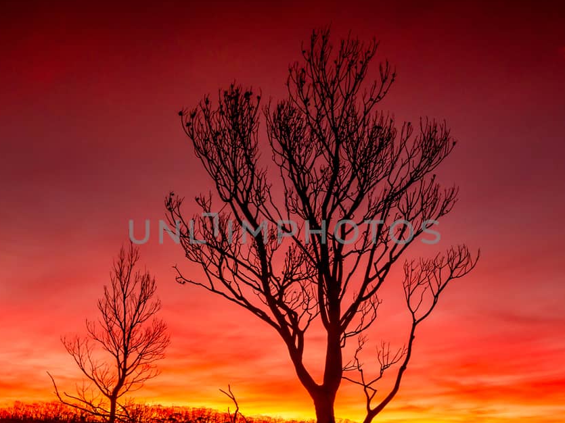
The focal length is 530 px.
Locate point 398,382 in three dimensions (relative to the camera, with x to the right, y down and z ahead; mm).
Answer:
(953, 1406, 4297)

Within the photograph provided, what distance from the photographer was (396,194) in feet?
21.9

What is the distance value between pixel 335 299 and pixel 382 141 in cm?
210

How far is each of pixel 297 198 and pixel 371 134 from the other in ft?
4.08

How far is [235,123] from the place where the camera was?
6.83m

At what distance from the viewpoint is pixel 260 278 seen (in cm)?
660

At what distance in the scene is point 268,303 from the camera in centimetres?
633

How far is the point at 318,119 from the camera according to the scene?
6.78m

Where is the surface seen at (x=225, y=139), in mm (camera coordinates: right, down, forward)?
(-730, -926, 6822)

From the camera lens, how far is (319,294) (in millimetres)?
6023

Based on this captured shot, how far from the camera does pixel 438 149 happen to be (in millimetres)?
6890

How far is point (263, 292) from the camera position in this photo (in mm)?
6502

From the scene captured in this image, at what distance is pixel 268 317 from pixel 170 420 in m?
3.88

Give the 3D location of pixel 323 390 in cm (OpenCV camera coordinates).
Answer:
(46, 201, 584)

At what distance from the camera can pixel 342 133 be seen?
671 centimetres
